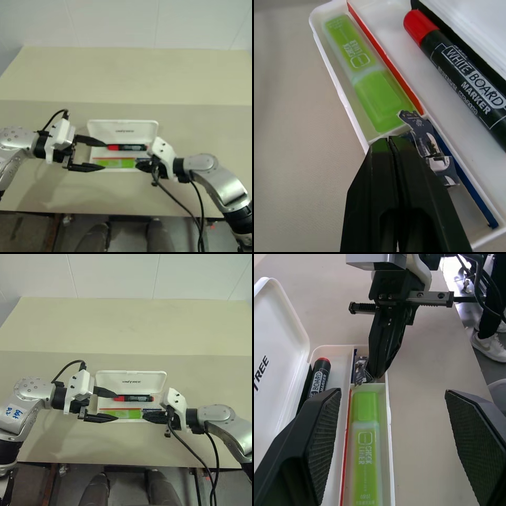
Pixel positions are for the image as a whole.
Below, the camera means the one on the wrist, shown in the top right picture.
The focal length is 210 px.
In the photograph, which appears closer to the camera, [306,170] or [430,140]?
[430,140]

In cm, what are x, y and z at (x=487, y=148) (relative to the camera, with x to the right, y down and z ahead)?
(5.9, 1.2, 11.4)

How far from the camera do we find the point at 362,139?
0.391ft

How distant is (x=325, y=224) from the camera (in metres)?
0.116

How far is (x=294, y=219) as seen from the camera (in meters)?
0.120

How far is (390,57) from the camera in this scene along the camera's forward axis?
0.500 feet

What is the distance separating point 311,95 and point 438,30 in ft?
0.339

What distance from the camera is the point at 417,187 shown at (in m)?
0.062

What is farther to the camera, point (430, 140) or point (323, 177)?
point (323, 177)

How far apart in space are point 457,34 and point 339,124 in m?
0.095

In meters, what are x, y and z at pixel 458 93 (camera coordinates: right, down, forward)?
(0.046, -0.019, 0.120)

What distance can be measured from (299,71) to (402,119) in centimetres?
11.6

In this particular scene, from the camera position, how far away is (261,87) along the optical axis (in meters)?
0.178

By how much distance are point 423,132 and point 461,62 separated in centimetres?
4.9

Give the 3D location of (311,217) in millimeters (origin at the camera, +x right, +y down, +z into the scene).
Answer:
(-40, 54, 119)

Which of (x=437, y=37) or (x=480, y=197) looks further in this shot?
(x=437, y=37)

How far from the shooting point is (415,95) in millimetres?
119

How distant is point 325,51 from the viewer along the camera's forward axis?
14.8 centimetres

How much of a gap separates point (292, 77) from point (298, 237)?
126 mm

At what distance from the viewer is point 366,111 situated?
121 mm

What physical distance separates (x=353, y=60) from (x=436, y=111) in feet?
0.205
